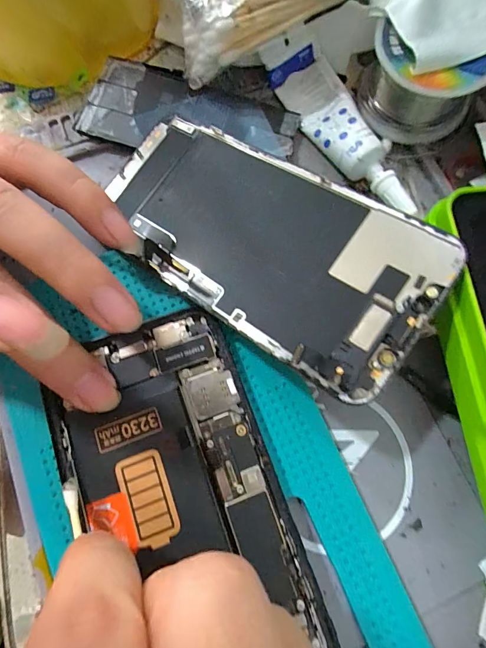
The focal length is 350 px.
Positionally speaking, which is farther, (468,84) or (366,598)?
(468,84)

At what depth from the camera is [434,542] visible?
0.132m

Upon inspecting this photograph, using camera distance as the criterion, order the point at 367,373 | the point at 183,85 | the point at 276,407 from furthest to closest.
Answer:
the point at 183,85 > the point at 276,407 > the point at 367,373

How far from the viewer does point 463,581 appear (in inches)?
5.07

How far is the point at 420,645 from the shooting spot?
119 millimetres

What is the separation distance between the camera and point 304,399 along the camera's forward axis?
0.139 m

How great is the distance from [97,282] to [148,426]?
2.19 inches

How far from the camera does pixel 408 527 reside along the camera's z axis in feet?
0.436

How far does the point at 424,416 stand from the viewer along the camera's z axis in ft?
0.476

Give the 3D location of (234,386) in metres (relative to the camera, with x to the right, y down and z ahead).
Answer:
(-0.003, 0.024, 0.133)

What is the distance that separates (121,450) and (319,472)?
2.93 inches

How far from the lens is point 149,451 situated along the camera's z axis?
12.6 cm

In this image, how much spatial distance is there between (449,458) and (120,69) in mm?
233

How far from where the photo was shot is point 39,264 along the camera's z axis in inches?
4.06

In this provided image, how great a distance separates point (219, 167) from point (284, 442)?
0.389 feet

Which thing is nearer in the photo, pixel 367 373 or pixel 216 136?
pixel 367 373

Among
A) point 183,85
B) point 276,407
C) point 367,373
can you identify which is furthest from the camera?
point 183,85

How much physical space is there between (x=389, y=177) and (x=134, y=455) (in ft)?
0.510

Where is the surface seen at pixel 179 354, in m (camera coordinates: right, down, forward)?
(-0.025, 0.012, 0.136)

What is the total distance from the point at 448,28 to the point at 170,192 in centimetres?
13.7

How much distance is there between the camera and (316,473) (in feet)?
0.434

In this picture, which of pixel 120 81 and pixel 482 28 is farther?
pixel 120 81

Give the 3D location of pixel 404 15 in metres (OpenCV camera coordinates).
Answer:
(0.067, -0.129, 0.144)
